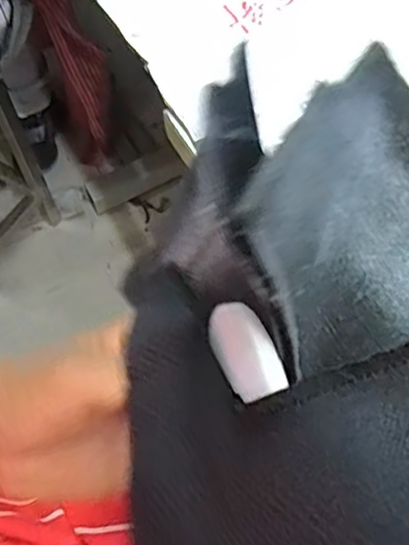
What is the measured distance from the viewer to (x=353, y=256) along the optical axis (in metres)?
0.176

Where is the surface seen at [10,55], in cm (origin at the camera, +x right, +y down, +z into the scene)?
(-26.8, -29.7, 77.2)

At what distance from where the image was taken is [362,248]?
17.8 cm

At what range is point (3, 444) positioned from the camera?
0.252 m

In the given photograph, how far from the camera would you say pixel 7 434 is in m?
0.245

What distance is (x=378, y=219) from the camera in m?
0.177

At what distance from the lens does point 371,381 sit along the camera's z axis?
0.149m

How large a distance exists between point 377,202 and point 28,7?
0.726 meters

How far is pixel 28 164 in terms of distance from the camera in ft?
3.752

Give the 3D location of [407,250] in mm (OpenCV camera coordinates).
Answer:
(60, -7, 180)

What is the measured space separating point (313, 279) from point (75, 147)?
1232mm

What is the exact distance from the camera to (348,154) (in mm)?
149

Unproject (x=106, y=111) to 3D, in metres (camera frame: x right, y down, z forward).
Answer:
(-0.183, -0.302, 1.076)

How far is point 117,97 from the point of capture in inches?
40.77
